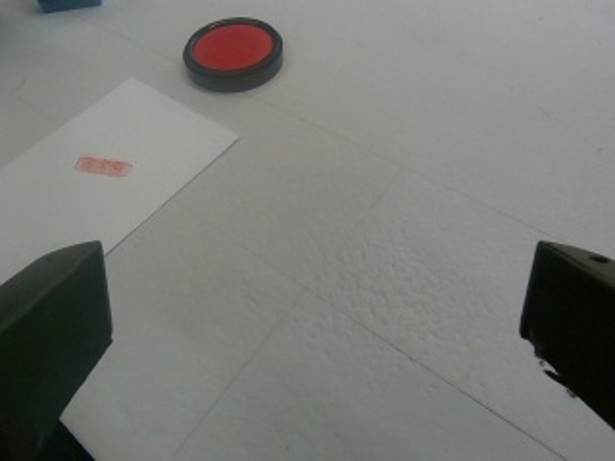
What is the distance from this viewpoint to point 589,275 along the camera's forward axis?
0.078 m

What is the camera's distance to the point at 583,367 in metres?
0.080

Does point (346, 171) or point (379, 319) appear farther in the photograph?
point (346, 171)

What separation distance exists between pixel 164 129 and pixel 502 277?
208 mm

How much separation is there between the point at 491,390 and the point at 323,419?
6.8 cm

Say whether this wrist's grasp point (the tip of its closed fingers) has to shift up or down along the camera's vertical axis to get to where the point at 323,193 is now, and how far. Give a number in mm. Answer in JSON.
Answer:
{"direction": "up", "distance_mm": 27}

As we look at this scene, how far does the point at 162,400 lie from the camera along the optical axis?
0.169m

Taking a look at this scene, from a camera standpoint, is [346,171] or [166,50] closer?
[346,171]

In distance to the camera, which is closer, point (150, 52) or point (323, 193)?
point (323, 193)

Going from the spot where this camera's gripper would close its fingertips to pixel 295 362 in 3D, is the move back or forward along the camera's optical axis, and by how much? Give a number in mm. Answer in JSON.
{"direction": "forward", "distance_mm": 66}

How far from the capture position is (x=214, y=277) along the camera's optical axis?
0.201 metres

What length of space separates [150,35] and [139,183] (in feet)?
0.498

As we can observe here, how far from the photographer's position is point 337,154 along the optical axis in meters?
0.243

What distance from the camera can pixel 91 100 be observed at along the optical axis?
0.900 feet

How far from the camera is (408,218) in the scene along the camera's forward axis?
0.715 feet

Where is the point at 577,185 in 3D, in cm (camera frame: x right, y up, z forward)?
(14.1, 2.4, 22.8)

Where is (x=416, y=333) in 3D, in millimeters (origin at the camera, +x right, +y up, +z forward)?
(47, -44, 185)

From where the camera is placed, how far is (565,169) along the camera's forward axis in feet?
0.768

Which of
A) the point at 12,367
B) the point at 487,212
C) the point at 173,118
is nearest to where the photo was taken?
the point at 12,367

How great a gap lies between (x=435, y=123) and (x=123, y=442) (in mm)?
231

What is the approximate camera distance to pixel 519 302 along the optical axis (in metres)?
0.192

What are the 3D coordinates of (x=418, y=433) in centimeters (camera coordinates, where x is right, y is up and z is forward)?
(4.2, -7.8, 16.3)

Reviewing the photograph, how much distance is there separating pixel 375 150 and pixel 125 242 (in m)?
0.147

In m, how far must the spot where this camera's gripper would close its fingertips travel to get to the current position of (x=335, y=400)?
0.085

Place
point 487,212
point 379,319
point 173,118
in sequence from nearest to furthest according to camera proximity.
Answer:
1. point 379,319
2. point 487,212
3. point 173,118

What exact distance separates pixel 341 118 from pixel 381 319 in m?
0.131

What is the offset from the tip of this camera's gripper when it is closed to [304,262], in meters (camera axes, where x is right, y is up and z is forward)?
(-0.002, -0.009, 0.092)
